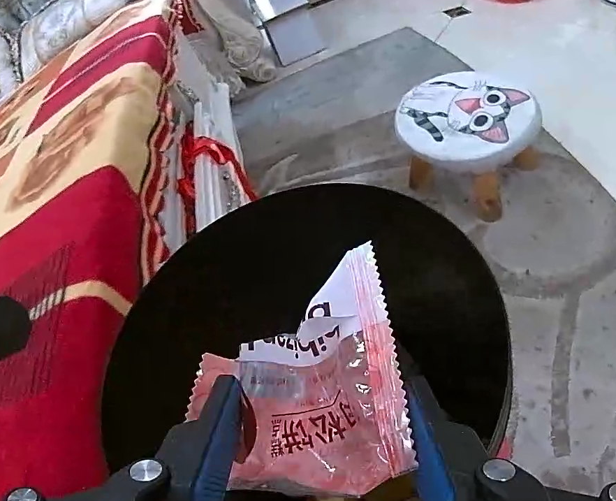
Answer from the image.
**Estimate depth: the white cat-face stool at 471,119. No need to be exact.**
680 mm

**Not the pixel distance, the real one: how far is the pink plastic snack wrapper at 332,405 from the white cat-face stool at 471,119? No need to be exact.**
687 mm

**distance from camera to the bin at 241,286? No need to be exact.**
264 mm

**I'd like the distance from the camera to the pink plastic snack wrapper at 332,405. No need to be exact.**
111 mm

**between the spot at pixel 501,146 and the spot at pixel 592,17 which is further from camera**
The spot at pixel 592,17

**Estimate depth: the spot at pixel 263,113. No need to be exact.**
1251 mm

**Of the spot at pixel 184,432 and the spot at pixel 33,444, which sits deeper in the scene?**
The spot at pixel 33,444

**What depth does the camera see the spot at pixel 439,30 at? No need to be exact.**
1251 mm

